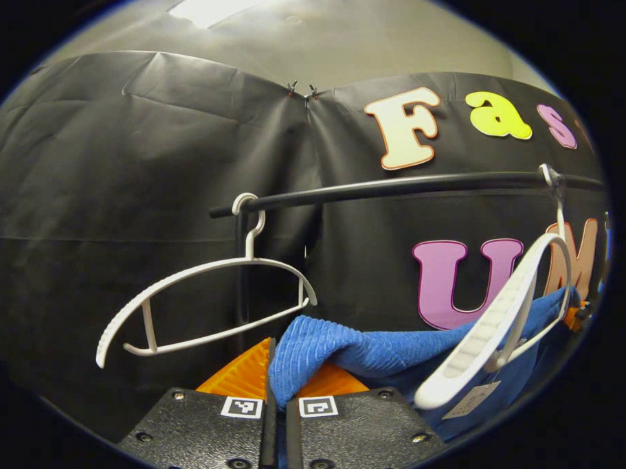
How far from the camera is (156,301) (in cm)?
31.3

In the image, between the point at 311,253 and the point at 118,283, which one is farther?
the point at 311,253

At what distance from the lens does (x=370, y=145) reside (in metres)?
0.662

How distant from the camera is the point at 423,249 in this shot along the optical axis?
53.5 centimetres

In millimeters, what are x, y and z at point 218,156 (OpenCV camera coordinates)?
(-225, -219, 469)

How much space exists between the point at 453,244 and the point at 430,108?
0.486m

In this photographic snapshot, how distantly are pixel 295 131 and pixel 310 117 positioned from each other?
7.77 inches

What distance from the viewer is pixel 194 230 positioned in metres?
0.396

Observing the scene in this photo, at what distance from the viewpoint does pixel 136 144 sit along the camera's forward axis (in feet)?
1.015

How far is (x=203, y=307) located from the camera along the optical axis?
38.3cm

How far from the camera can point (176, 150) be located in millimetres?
384

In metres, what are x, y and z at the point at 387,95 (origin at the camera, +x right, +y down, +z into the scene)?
(0.298, -0.576, 0.627)

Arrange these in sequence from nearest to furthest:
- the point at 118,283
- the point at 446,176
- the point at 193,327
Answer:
the point at 446,176
the point at 118,283
the point at 193,327

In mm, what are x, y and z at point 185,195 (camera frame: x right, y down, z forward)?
(-259, -94, 392)

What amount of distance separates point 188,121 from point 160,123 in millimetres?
78

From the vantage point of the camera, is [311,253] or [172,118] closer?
[172,118]

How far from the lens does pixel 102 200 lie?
25.1 cm

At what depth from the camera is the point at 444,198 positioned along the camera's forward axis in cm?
51.2

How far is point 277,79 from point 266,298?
1006 mm

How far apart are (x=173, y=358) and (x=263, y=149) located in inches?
25.77

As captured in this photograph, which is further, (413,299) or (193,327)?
(413,299)

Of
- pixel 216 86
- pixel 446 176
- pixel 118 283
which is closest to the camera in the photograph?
pixel 446 176

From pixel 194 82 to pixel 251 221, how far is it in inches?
23.28
